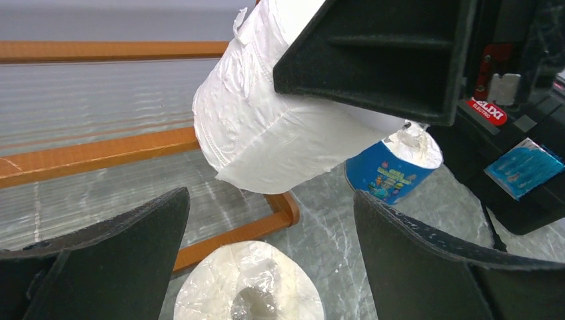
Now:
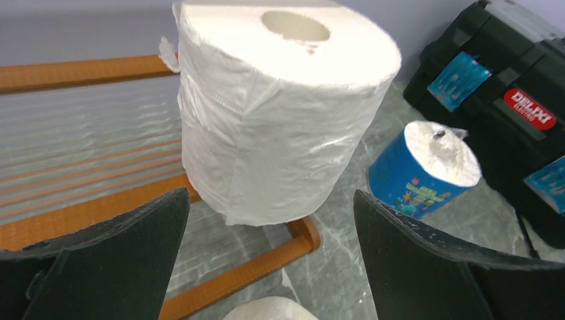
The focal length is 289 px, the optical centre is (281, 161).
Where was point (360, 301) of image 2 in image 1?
[336, 271]
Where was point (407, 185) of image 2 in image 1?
[378, 169]
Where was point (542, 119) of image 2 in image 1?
[496, 116]
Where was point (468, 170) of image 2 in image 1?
[431, 155]
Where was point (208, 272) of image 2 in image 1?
[196, 239]
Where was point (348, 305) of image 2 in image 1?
[325, 274]
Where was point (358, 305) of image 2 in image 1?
[334, 274]
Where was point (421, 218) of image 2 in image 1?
[395, 203]
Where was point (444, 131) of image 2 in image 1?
[410, 122]
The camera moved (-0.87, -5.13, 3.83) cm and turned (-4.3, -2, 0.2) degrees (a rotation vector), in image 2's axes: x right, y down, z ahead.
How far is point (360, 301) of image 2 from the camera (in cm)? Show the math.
In image 1: (336, 271)
Lens distortion: small
Corrected for the turn = (336, 271) rotated by (4.3, 2, -0.2) degrees = (345, 247)
Shift in y = 247 − 301 = -54 px
Pixels from centre = 247 − 161 = 86 px
Depth = (focal length × move down − pixels from centre × move ahead) / shift = (289 × (-5.13) − 86 × 3.83) / (-54) = (-1482.57 − 329.38) / (-54) = -1811.95 / (-54) = 33.6 cm
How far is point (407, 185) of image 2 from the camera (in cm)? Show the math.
In image 1: (378, 169)
Lens distortion: small
Corrected for the turn = (378, 169) rotated by (4.3, 2, -0.2) degrees = (389, 147)
Shift in y = 147 − 185 = -38 px
Pixels from centre = 147 − 161 = -14 px
Depth = (focal length × move down − pixels from centre × move ahead) / shift = (289 × (-5.13) − (-14) × 3.83) / (-38) = (-1482.57 − (-53.62)) / (-38) = -1428.95 / (-38) = 37.6 cm
